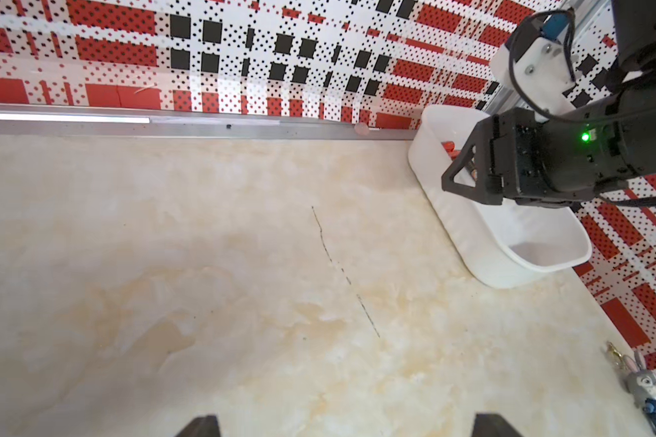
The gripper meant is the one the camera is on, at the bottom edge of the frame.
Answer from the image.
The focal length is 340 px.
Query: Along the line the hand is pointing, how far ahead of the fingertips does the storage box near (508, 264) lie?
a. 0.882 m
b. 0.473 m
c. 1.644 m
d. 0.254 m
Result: d
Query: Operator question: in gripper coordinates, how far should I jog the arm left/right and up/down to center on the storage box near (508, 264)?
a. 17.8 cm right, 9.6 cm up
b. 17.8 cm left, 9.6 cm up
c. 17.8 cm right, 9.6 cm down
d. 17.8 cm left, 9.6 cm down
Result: c
